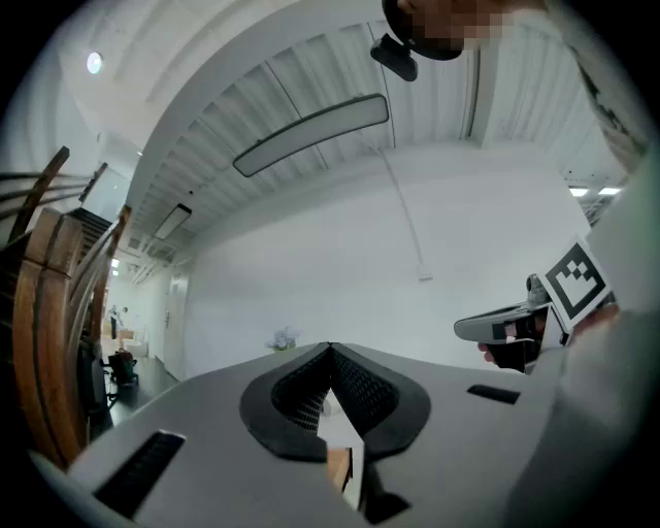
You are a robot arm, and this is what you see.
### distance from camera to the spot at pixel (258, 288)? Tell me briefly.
Somewhere near 1.36 metres.

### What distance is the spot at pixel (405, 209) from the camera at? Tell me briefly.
Roughly 1.04 metres.

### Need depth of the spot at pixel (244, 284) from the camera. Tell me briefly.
That's 1.45 metres.

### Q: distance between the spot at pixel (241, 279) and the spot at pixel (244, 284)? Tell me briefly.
About 0.08 metres.

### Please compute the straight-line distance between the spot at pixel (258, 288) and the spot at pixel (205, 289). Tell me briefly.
approx 1.08 metres

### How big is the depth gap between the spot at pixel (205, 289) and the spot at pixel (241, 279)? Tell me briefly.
About 0.27 metres.

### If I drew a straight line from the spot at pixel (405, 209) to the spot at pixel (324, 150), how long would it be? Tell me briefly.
Straight line: 0.99 metres.

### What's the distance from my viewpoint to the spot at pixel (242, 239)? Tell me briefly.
1.70 metres.

